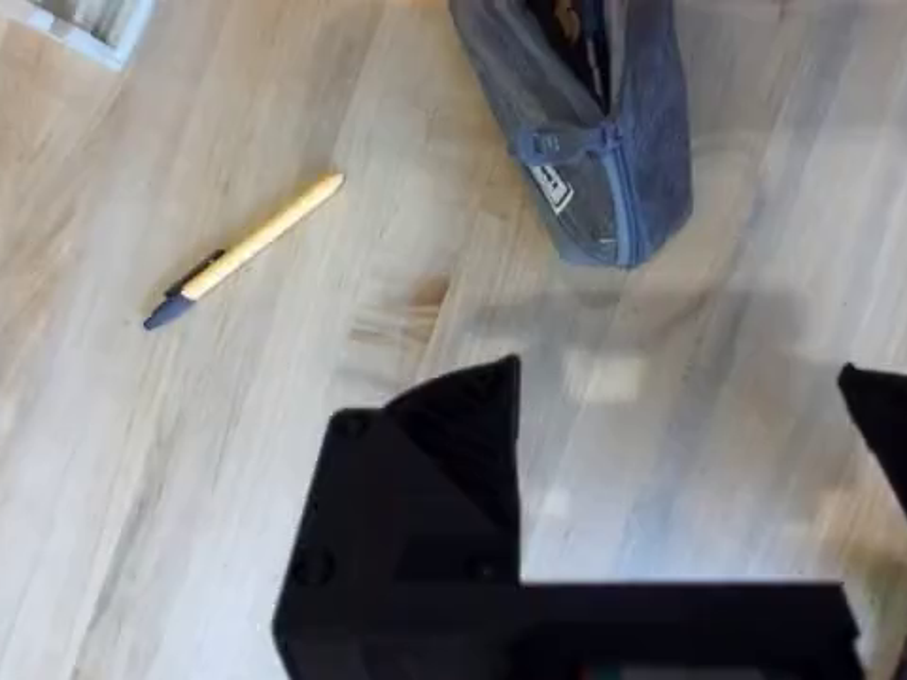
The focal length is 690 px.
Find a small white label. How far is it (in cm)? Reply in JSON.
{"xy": [556, 189], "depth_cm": 33.4}
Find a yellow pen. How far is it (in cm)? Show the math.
Pixel: (223, 261)
Endpoints: (144, 325), (336, 174)
Size in pixels = √((336 - 144)² + (325 - 174)²) = 244 px
Real size ≈ 14.5 cm
Depth = focal length × real size / size in pixels = 690 × 14.5 / 244 = 41.0 cm
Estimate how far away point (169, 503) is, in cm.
40.8
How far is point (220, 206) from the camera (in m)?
0.409
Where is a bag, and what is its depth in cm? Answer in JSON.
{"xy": [573, 57], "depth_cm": 31.3}
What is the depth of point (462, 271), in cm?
38.8
